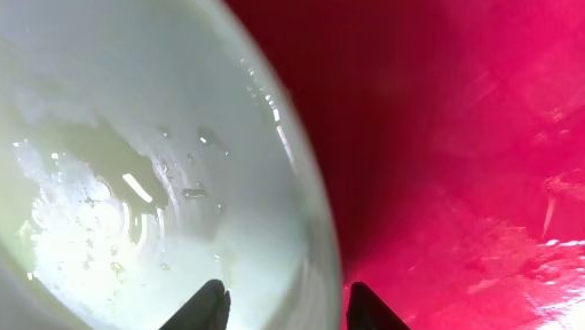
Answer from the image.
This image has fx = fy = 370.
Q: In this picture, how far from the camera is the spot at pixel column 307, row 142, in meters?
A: 0.093
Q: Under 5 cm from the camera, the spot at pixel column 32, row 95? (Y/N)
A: N
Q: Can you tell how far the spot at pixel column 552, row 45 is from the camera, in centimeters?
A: 6.9
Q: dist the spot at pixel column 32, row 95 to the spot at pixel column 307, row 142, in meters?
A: 0.095
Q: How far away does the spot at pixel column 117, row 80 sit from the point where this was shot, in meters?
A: 0.102
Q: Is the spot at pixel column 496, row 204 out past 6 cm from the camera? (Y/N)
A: Y
